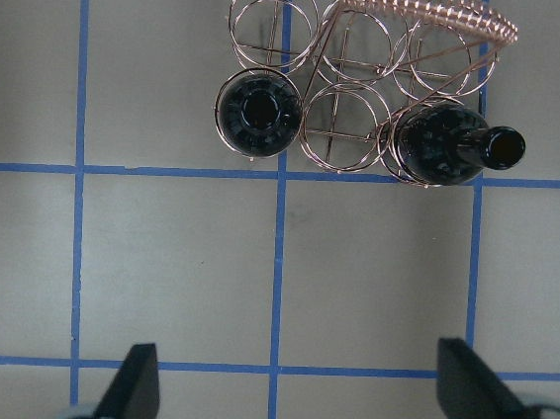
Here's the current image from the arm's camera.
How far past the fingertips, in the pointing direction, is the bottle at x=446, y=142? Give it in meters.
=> 0.219
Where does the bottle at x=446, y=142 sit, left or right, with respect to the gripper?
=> right
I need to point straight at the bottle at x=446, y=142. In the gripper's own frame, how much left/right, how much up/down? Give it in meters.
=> right: 0.139, up: 0.070
